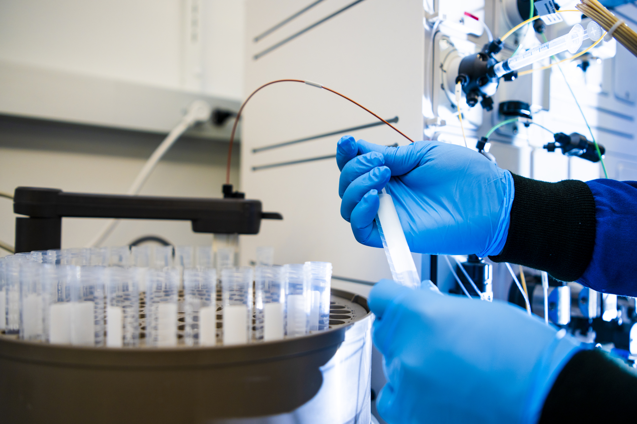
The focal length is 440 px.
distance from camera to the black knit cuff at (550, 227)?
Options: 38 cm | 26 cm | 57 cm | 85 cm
38 cm
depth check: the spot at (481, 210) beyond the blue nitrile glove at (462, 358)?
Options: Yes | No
Yes
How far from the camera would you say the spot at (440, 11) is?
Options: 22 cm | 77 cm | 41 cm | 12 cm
41 cm
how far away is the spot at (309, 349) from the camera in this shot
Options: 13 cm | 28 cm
28 cm
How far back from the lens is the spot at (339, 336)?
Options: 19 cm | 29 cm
29 cm
